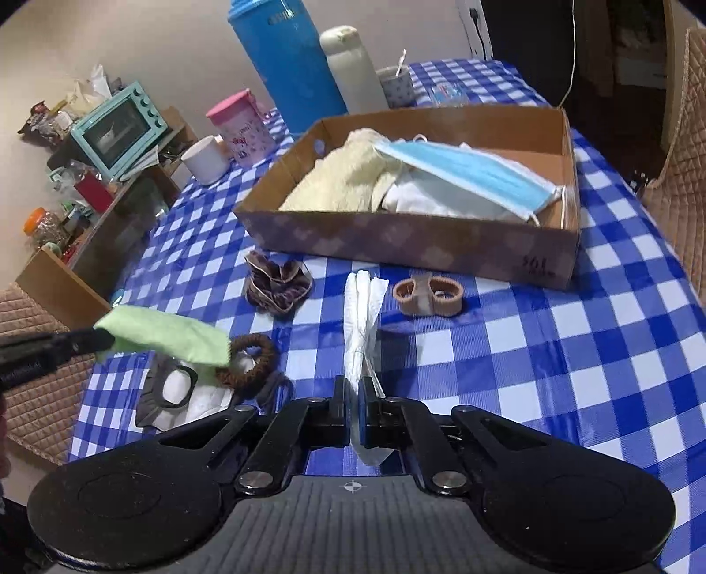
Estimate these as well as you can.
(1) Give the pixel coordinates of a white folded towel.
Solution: column 363, row 317
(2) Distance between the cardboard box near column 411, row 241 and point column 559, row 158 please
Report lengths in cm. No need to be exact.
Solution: 24 cm
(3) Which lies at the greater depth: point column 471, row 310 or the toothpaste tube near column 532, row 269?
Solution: toothpaste tube not found
